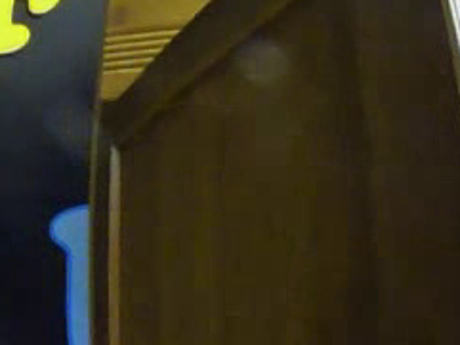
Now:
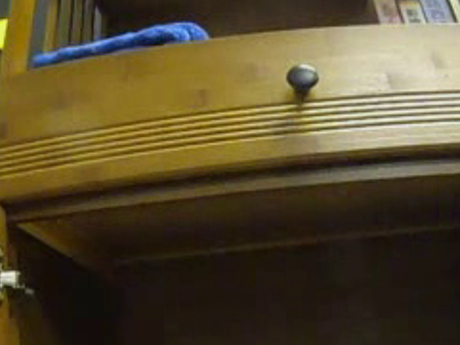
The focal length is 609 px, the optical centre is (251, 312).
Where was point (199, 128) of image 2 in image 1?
hidden
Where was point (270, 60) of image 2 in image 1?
out of view
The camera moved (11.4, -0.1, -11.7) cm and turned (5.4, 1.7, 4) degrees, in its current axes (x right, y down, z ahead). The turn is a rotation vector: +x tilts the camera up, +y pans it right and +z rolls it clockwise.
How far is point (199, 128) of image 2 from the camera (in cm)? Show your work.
Same point in image 1: hidden, so can't triangulate
Depth by eye: about 49.5 cm
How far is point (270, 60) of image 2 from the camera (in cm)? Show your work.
Same point in image 1: out of view, so can't triangulate
Depth by eye: about 50.5 cm
